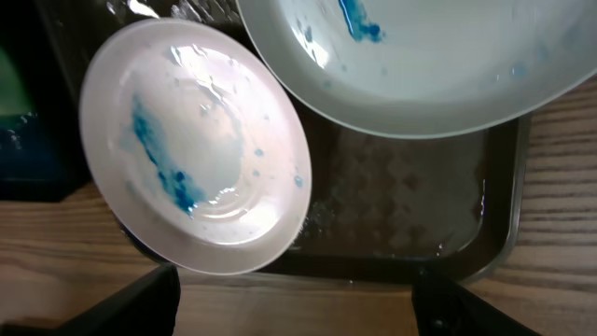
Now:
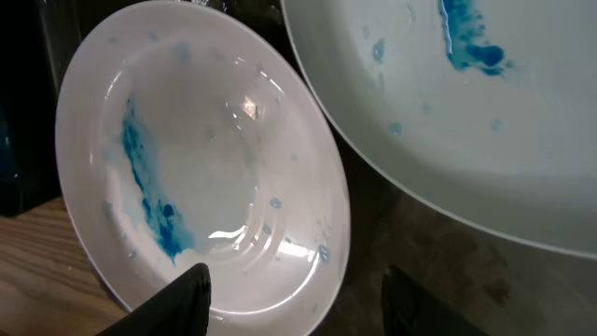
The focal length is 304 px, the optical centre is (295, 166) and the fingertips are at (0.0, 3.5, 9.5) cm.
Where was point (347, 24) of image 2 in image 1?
[285, 19]
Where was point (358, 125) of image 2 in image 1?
[303, 86]
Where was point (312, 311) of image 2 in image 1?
[296, 222]
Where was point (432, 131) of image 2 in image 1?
[350, 82]
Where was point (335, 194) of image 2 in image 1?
[297, 137]
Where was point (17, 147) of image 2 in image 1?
[54, 148]
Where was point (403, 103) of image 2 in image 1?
[329, 66]
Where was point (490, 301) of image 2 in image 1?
[407, 188]
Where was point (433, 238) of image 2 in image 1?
[366, 154]
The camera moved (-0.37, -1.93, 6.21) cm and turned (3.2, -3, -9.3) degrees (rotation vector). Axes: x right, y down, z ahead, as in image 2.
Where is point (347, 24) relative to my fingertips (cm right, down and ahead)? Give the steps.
In image 1: (285, 19)
Lens distortion: small
Without the rotation = (285, 19) rotated by (-3.2, 3, 9.3) degrees = (323, 41)
Disparity in x = 323 - 347 = -24 px
Pixels from centre = 323 - 295 = 28 px
Depth = (focal length · move right - pixels from centre · move ahead) / disparity = (304 · (-0.37) - 28 · 6.21) / (-24) = (-112.48 - 173.88) / (-24) = -286.36 / (-24) = 11.9 cm
Right of the camera = (x - centre x) · depth / focal length = (347 - 295) · 11.9 / 304 = 2.0 cm
Down from the camera = (y - centre y) · depth / focal length = (24 - 166) · 11.9 / 304 = -5.6 cm
From the fingertips = (right, down, depth) - fingertips = (2.0, -5.6, 11.9) - (0.0, 3.5, 9.5) = (2.0, -9.1, 2.4) cm
Between the fingers? no
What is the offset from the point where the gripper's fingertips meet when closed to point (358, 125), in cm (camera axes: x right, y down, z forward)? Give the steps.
In image 1: (303, 86)
Lens distortion: small
Without the rotation = (303, 86) rotated by (-3.2, 3, 9.3) degrees = (330, 107)
Disparity in x = 330 - 358 = -28 px
Pixels from centre = 330 - 295 = 35 px
Depth = (focal length · move right - pixels from centre · move ahead) / disparity = (304 · (-0.37) - 35 · 6.21) / (-28) = (-112.48 - 217.35) / (-28) = -329.83 / (-28) = 11.8 cm
Right of the camera = (x - centre x) · depth / focal length = (358 - 295) · 11.8 / 304 = 2.4 cm
Down from the camera = (y - centre y) · depth / focal length = (125 - 166) · 11.8 / 304 = -1.6 cm
From the fingertips = (right, down, depth) - fingertips = (2.4, -1.6, 11.8) - (0.0, 3.5, 9.5) = (2.4, -5.1, 2.3) cm
Between the fingers? no
